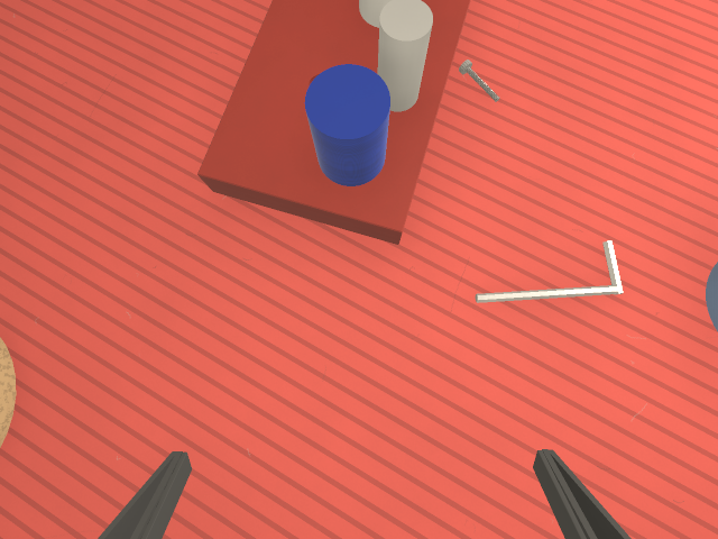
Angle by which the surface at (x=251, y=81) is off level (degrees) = 0
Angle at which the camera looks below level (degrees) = 77
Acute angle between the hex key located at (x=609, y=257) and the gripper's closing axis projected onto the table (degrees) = 3
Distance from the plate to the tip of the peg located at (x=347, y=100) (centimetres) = 4.0
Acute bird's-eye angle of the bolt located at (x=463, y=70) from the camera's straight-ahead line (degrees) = 33
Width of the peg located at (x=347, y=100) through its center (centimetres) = 3.2
